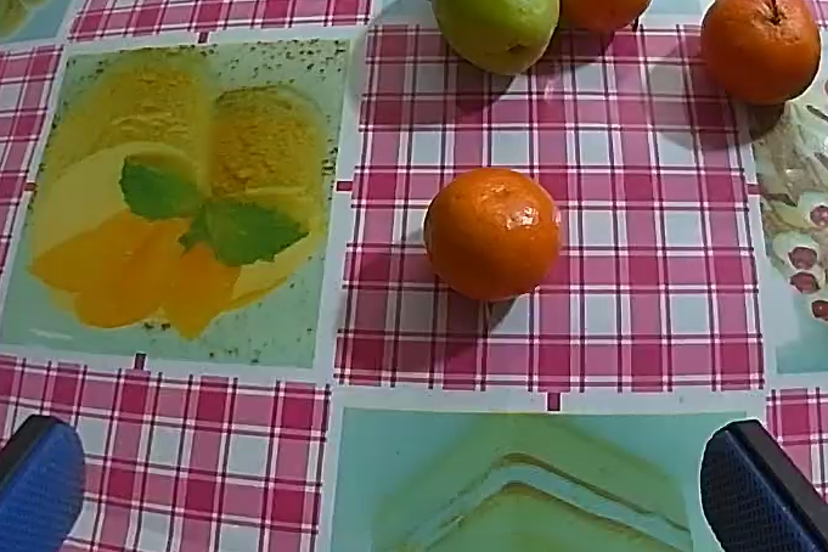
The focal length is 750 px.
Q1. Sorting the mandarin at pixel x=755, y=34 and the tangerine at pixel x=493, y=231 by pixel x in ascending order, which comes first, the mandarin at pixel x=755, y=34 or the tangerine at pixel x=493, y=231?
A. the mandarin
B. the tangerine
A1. B. the tangerine

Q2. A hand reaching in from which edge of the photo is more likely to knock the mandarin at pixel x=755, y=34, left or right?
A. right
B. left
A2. A. right

